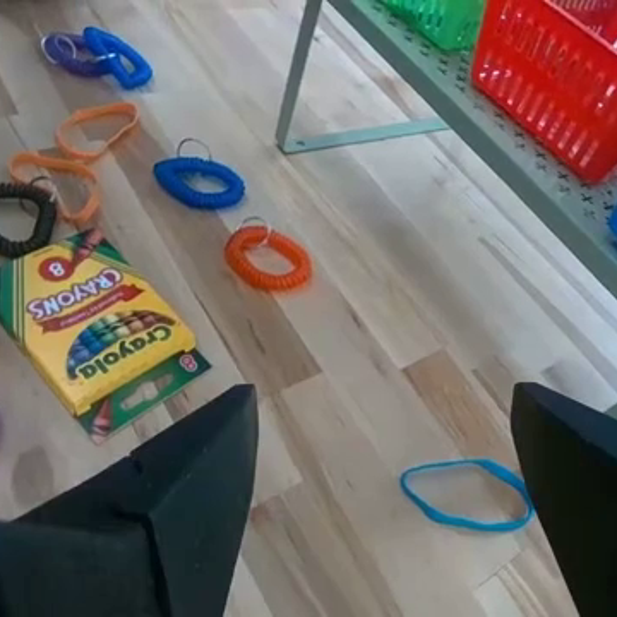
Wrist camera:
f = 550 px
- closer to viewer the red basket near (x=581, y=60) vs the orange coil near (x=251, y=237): The red basket.
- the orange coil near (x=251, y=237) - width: 2.3 inches.
